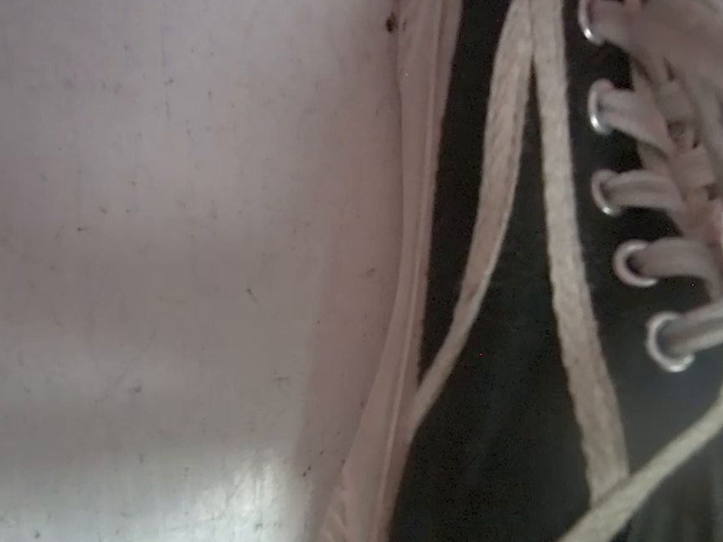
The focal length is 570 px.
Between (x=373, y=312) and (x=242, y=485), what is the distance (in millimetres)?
48

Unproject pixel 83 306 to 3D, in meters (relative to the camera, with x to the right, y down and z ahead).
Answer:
(-0.052, 0.007, 0.120)

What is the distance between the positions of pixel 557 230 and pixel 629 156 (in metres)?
0.019

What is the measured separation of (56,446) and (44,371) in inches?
0.57

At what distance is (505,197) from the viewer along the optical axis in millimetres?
99

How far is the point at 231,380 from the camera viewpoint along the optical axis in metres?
0.130

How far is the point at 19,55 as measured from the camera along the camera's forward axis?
0.370ft

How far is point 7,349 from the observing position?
11.6 cm

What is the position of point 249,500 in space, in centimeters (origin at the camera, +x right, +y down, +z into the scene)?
(-2.5, 5.1, 13.4)

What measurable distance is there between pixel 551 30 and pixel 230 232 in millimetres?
73

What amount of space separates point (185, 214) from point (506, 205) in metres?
0.065

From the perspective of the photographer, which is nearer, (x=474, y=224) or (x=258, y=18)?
(x=474, y=224)

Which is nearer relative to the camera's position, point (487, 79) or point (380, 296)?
point (487, 79)

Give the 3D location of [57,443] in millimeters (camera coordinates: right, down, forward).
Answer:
(-59, 33, 121)

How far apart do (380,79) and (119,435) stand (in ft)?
0.296

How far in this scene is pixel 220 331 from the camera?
0.128 m

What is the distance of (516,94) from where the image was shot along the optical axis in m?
0.099

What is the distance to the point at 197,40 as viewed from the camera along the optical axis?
0.396ft

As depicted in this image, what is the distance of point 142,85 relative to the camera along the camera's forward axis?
119mm

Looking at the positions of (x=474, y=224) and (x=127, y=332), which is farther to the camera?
(x=127, y=332)

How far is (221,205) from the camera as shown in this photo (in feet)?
0.411
